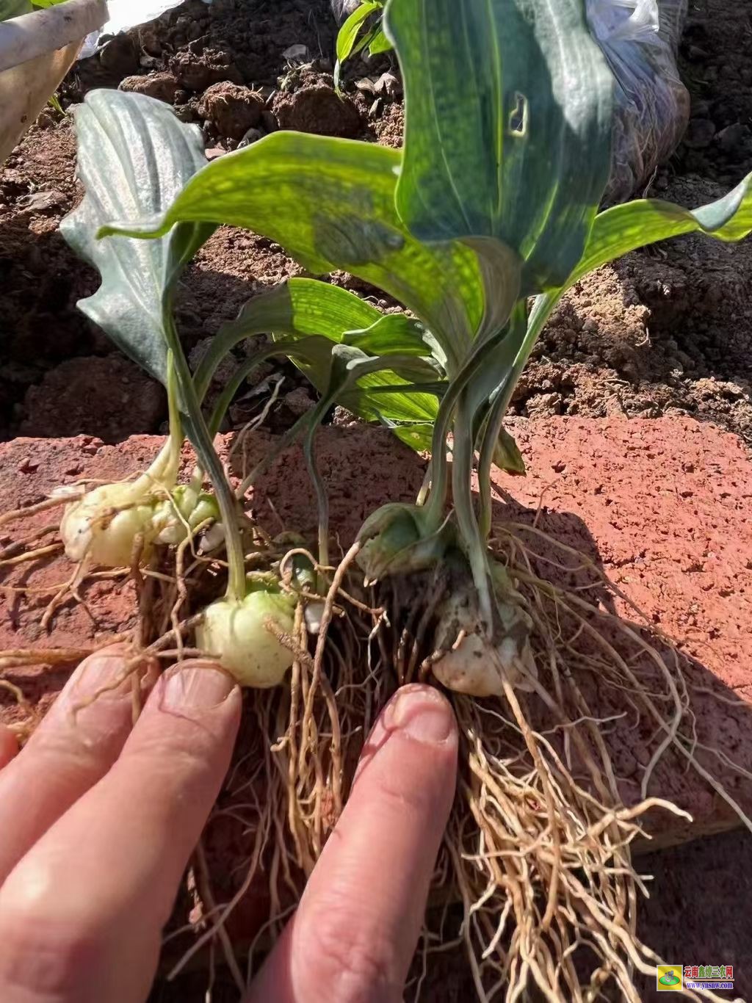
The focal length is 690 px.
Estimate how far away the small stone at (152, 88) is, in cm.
36.8
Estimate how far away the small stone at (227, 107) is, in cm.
35.5
